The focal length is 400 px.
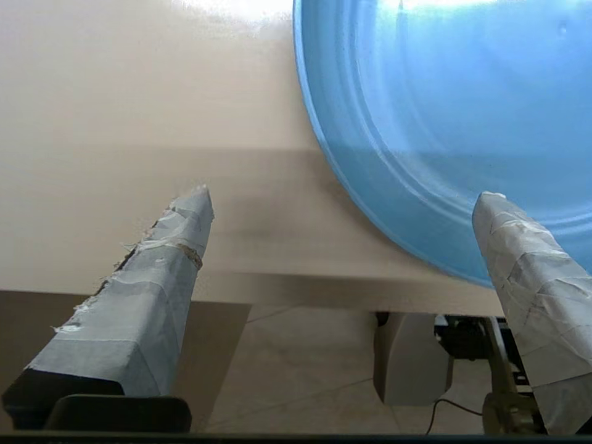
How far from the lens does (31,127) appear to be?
0.584ft

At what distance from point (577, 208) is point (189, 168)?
0.166m

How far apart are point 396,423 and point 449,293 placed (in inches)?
51.28

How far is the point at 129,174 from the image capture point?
0.593 feet

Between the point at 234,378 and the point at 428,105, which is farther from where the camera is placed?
the point at 234,378

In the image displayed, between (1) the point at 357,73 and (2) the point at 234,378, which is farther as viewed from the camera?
(2) the point at 234,378

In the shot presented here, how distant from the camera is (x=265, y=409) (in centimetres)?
133.5

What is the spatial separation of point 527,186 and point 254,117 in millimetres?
117

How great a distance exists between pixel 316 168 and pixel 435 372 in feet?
3.109

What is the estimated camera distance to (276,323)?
1.229m

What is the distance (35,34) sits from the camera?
165 millimetres

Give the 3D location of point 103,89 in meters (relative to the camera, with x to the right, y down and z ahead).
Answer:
(-0.080, -0.056, 0.170)

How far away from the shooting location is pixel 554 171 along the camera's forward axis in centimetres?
15.9

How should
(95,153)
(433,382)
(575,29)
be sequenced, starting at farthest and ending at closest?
1. (433,382)
2. (95,153)
3. (575,29)

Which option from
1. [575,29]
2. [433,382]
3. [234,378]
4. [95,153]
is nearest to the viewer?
[575,29]

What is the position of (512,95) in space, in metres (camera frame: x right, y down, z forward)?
(0.084, -0.049, 0.152)

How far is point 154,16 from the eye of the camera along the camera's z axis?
15.9cm

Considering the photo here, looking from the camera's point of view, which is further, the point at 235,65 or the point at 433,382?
the point at 433,382

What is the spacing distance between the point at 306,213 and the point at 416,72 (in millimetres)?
73

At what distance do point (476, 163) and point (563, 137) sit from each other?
0.035 m

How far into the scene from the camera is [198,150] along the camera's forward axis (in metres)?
0.175

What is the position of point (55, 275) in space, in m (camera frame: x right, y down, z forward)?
(-0.119, 0.027, 0.201)

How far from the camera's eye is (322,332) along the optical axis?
122.1cm
